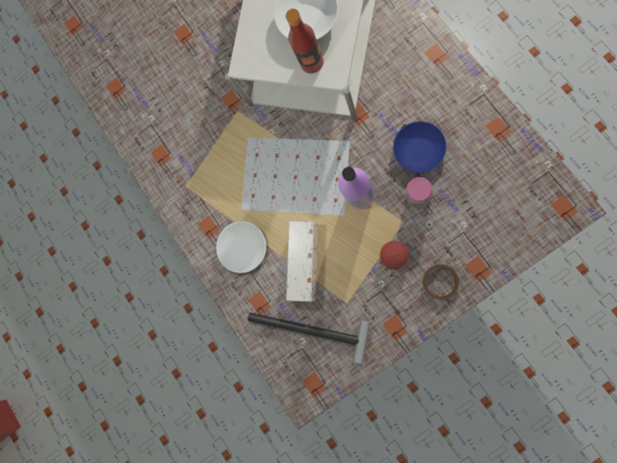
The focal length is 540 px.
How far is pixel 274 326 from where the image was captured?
1468mm

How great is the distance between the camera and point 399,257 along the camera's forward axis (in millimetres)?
1380

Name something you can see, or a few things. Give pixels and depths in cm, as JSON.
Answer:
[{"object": "bowl", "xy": [419, 147], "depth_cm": 146.4}, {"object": "box", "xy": [301, 261], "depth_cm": 142.3}]

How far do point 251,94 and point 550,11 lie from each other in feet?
4.230

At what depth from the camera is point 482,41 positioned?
2104 mm

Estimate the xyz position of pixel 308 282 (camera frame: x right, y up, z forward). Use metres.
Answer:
(0.001, -0.135, 1.413)

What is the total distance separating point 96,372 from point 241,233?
3.798ft

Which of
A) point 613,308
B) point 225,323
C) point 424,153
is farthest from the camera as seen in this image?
point 225,323

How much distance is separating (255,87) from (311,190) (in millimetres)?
347

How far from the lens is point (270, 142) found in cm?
154.5

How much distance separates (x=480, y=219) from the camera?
141.9 centimetres

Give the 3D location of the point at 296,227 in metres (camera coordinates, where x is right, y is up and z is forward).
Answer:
(-0.032, 0.011, 1.435)

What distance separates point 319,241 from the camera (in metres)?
1.489

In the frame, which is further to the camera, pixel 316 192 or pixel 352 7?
pixel 316 192

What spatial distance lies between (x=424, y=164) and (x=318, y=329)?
528 millimetres

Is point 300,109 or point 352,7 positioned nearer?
point 352,7

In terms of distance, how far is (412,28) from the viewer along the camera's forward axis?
1506 millimetres

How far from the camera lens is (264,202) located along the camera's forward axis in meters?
1.530
